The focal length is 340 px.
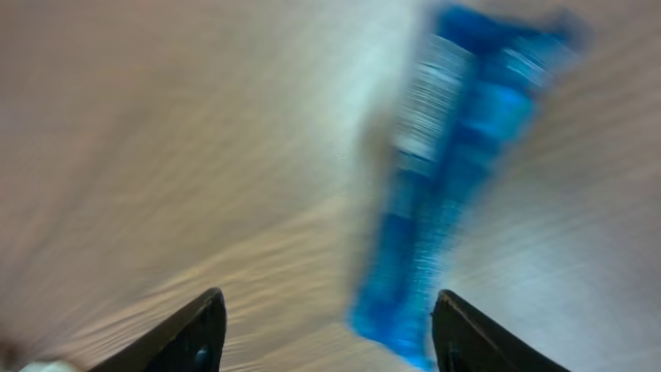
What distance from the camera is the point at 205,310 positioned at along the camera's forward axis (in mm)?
80

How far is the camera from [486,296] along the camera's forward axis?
201mm

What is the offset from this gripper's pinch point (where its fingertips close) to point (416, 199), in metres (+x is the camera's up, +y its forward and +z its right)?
(0.026, 0.099, 0.052)

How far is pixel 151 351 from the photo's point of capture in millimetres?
60

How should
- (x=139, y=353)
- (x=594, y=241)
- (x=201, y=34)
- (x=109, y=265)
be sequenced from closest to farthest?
(x=139, y=353), (x=594, y=241), (x=201, y=34), (x=109, y=265)

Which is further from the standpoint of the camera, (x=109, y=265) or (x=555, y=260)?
(x=109, y=265)

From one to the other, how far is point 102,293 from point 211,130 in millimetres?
207

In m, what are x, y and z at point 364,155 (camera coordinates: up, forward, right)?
(0.017, 0.194, 0.021)

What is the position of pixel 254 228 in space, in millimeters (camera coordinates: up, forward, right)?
(-31, 233, -50)

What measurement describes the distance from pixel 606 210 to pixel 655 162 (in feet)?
0.10

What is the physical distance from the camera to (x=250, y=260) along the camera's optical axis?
9.56 inches

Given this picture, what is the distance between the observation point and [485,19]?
0.16 m

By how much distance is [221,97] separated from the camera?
8.16 inches

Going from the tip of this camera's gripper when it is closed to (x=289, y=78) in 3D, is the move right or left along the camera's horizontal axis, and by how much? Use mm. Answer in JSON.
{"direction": "left", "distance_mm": 21}

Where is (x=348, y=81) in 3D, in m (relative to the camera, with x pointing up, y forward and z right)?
(0.056, 0.183, 0.012)

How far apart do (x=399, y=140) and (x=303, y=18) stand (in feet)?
0.28

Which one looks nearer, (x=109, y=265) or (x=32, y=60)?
(x=32, y=60)

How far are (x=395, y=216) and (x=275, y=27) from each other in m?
0.13

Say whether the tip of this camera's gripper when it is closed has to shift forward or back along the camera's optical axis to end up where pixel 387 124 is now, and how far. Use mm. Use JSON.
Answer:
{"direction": "forward", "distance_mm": 90}

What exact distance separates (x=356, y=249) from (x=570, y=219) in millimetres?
119

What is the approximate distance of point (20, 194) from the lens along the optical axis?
0.954 ft

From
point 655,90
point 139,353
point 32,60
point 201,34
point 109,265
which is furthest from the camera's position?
point 109,265

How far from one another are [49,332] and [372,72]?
0.42m

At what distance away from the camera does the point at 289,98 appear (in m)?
0.20

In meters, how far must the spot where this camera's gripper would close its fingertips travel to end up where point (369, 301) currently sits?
0.14

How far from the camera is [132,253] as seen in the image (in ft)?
0.90

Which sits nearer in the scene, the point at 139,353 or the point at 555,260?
the point at 139,353
